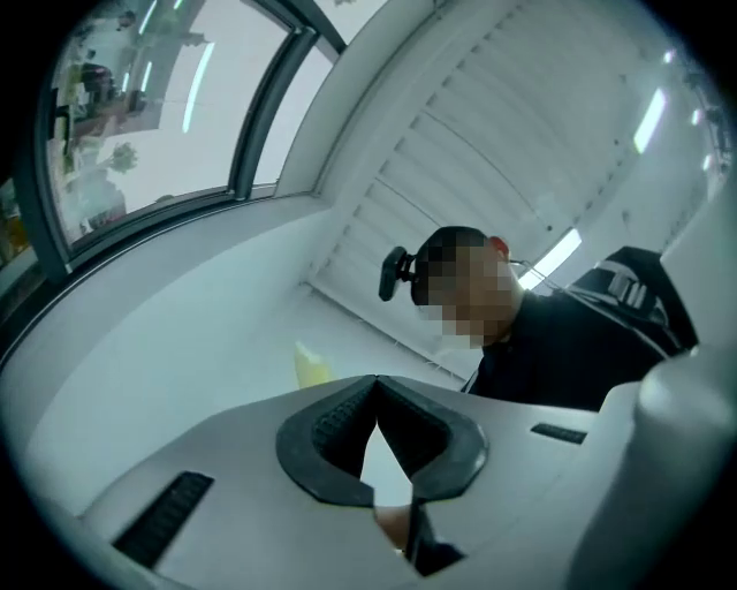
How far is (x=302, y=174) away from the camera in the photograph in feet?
3.19

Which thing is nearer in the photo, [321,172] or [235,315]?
[235,315]

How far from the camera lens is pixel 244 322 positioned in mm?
1016

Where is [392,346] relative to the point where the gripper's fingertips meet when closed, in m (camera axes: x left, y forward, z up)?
(-0.258, 2.107, -0.655)

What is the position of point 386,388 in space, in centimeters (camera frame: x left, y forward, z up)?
(-0.8, 9.2, -5.6)

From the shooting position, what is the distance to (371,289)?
209.9 cm

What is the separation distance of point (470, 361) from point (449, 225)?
201.1 centimetres

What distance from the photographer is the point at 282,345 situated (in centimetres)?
141.3

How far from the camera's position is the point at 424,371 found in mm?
2247

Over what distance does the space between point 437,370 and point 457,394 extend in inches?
107.58

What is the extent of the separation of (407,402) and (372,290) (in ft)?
6.67

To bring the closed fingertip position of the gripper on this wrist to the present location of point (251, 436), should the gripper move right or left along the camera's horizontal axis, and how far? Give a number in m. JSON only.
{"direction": "left", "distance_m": 0.051}

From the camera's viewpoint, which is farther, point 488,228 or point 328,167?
point 488,228

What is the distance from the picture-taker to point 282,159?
0.76 meters

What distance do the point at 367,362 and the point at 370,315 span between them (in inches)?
23.46

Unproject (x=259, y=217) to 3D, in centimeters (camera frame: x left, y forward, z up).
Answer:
(56.5, 74.8, 38.0)

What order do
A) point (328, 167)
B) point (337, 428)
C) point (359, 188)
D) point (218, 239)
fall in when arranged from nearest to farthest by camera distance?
point (337, 428) → point (218, 239) → point (328, 167) → point (359, 188)

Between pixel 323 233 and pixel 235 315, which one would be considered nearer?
pixel 235 315

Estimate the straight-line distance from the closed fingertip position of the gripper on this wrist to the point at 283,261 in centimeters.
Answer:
121.1

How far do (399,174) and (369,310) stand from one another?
1579mm

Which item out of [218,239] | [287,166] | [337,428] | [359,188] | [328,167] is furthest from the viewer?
[359,188]

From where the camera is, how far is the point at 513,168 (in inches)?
42.02

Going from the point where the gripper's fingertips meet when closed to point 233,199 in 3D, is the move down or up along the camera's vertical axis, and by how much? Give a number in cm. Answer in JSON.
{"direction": "up", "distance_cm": 50.7}

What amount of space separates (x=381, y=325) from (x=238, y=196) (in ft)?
6.33

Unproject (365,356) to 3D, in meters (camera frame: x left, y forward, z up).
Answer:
(0.070, 1.878, -0.721)

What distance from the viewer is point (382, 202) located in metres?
1.54

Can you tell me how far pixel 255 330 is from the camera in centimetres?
129.8
